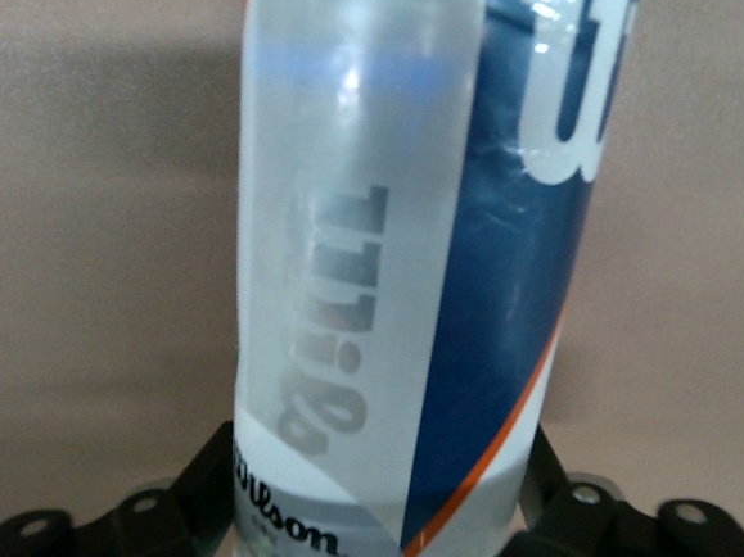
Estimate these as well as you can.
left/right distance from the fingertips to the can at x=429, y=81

right: 13 mm

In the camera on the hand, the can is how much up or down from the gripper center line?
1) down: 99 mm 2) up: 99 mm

2

